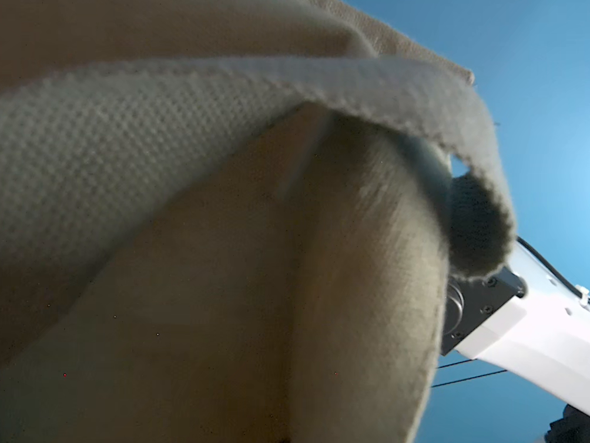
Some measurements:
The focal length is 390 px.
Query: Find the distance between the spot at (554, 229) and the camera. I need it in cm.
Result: 56.8 cm
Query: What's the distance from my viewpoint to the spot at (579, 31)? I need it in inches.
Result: 19.2 in
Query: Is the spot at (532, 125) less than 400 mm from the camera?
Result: No
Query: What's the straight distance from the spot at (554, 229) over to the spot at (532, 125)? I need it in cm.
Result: 15.0 cm
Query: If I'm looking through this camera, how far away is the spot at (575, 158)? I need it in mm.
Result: 531 mm
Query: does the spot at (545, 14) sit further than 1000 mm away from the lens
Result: No
